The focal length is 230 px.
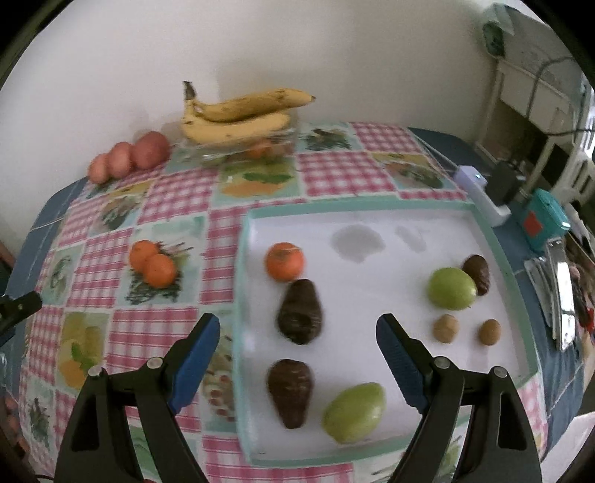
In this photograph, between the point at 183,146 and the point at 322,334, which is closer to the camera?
the point at 322,334

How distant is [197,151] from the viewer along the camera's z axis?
11.21 inches

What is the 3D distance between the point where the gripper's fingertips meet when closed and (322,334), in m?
0.07

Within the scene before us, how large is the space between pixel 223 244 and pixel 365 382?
19.7cm

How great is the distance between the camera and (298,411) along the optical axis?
131 millimetres

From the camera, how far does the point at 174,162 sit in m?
0.36

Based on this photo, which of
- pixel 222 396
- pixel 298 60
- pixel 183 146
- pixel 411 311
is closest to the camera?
pixel 222 396

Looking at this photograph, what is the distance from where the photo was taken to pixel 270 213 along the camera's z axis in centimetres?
23.1

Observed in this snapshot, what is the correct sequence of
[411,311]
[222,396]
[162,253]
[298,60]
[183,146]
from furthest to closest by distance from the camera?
1. [298,60]
2. [183,146]
3. [162,253]
4. [411,311]
5. [222,396]

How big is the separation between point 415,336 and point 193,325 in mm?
205

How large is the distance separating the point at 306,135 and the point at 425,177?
0.730 feet

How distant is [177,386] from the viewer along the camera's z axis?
0.06m

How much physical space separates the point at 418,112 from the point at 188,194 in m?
0.50

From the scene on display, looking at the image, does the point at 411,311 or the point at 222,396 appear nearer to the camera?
the point at 222,396

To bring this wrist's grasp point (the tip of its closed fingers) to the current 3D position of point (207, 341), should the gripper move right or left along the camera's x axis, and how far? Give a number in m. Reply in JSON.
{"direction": "left", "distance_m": 0.041}

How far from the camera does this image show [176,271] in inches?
8.90

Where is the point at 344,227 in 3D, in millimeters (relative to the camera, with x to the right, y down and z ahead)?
(52, -30, 243)

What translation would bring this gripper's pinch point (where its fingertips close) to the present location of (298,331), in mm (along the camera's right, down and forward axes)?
(1, 18, 30)

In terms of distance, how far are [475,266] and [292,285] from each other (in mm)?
189

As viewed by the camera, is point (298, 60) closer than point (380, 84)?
Yes

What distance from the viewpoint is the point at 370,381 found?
0.518 feet

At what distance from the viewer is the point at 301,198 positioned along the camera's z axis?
268mm

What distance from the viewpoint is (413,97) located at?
361 mm

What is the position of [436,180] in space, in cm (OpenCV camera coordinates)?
(21.5, -11.5, 28.9)

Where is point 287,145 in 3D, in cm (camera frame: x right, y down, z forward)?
(-1.4, -17.2, 32.7)

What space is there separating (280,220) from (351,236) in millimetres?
77

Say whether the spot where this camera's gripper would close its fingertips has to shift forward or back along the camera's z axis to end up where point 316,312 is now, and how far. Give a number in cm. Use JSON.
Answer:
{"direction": "forward", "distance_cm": 3.6}
